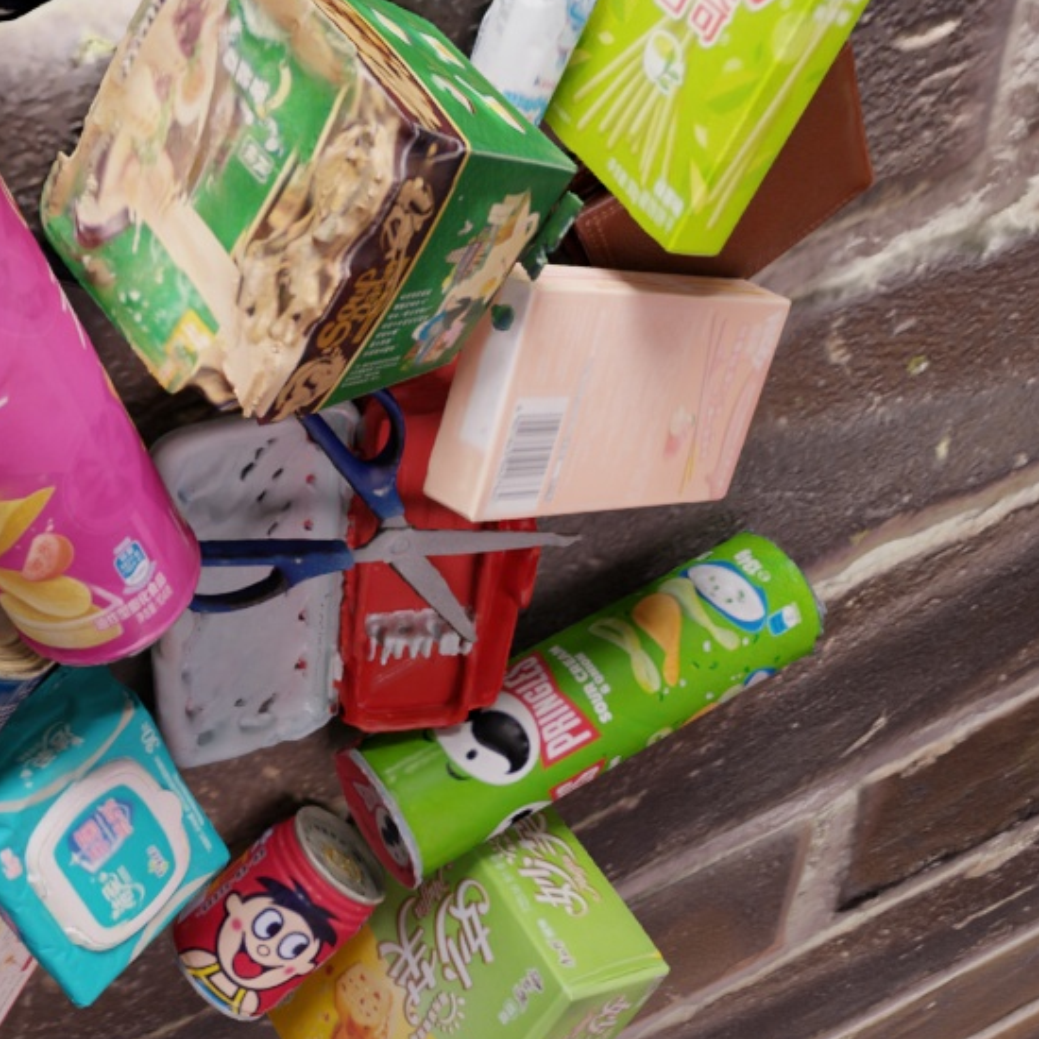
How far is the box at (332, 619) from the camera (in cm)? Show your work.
Edge pixels: (420, 376), (418, 730)
True size across the view ≈ 14.0 cm
Apparent size = sqrt((420 - 418)^2 + (730 - 376)^2) = 354 px
Focal length ≈ 1730 px
Distance from the camera = focal length * true size / apparent size = 1730 * 14.0 / 354 = 68.4 cm
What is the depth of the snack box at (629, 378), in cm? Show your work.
Edge pixels: (448, 392), (761, 392)
True size across the view ≈ 11.3 cm
Apparent size = 761 - 448 = 313 px
Distance from the camera = focal length * true size / apparent size = 1730 * 11.3 / 313 = 62.5 cm
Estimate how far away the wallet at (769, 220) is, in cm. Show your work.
Edge pixels: (551, 261), (863, 115)
True size across the view ≈ 12.9 cm
Apparent size = sqrt((863 - 551)^2 + (261 - 115)^2) = 344 px
Distance from the camera = focal length * true size / apparent size = 1730 * 12.9 / 344 = 64.9 cm
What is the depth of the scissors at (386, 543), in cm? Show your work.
Edge pixels: (389, 390), (214, 613)
True size across the view ≈ 10.3 cm
Apparent size = sqrt((389 - 214)^2 + (613 - 390)^2) = 283 px
Distance from the camera = focal length * true size / apparent size = 1730 * 10.3 / 283 = 63.0 cm
